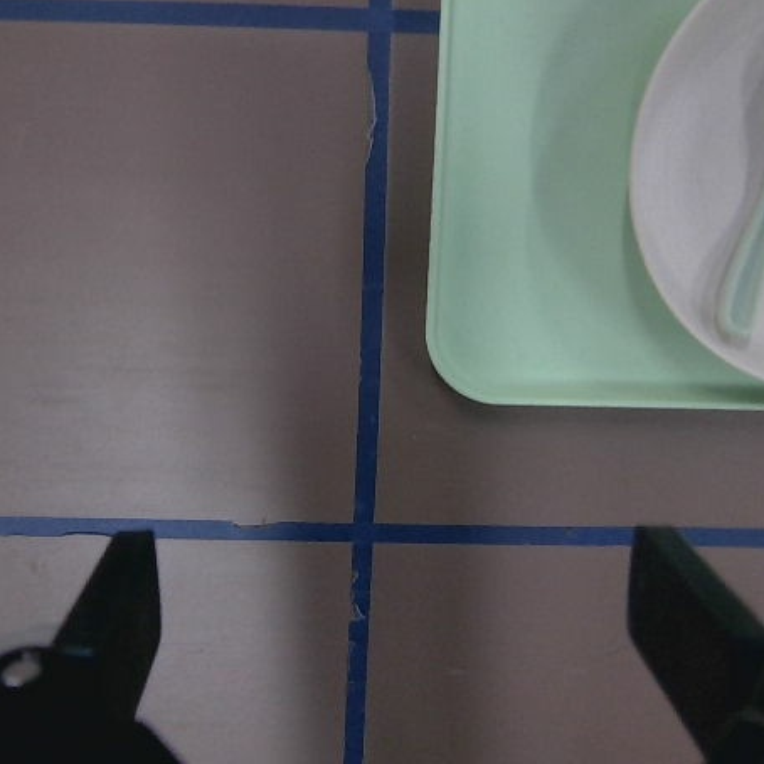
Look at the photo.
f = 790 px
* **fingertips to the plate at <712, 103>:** 27.4 centimetres
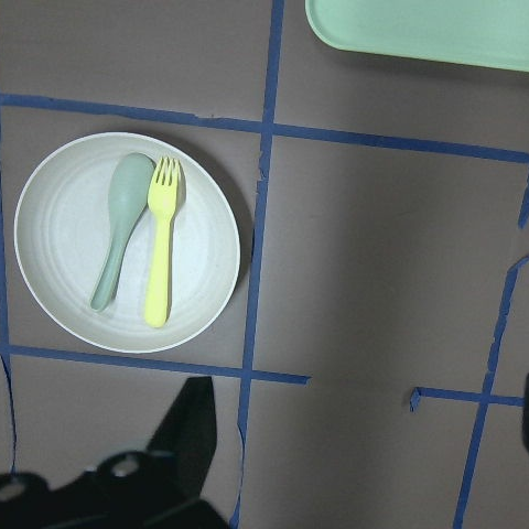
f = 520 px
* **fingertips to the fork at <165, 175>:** 33.9 centimetres
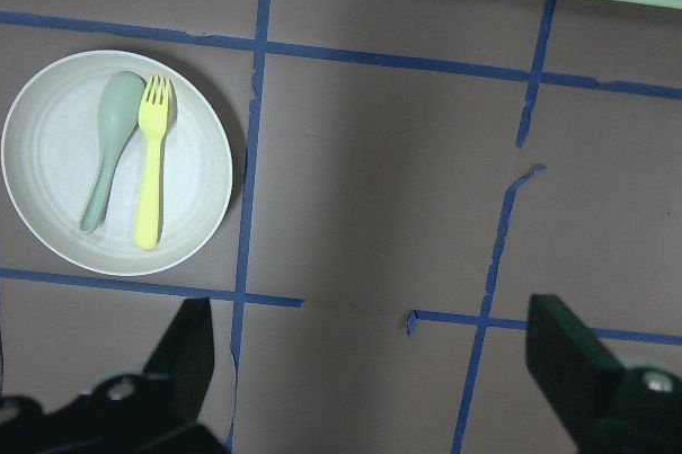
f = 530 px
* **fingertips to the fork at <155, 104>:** 33.9 centimetres
